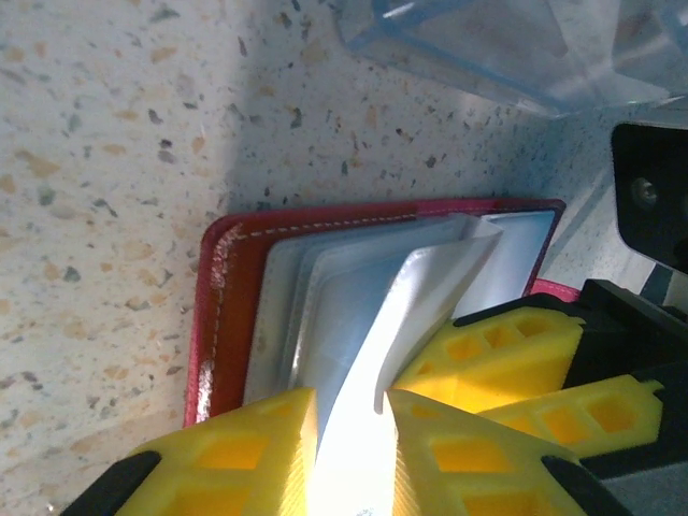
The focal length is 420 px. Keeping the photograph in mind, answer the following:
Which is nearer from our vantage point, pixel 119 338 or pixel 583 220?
pixel 119 338

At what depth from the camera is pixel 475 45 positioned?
9.7 cm

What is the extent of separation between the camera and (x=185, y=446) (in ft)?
0.21

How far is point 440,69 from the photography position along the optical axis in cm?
9.5

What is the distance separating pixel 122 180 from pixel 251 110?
0.02m

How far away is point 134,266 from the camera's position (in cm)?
6.7

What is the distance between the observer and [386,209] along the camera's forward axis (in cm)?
10.0

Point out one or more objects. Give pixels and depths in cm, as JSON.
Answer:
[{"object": "card holder", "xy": [220, 312], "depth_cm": 7.4}]

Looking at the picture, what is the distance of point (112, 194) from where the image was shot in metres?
0.06

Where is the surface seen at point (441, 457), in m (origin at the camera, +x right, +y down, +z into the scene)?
(0.016, 0.034, 0.070)

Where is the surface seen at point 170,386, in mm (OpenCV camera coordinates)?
(-34, 25, 82)

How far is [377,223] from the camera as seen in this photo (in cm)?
9.9

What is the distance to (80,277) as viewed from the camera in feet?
0.20

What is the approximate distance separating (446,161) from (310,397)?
7.1cm

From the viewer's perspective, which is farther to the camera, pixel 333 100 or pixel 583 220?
pixel 583 220

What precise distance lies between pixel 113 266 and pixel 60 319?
11mm

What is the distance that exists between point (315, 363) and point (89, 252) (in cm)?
5.3

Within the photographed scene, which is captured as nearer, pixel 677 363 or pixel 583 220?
pixel 677 363
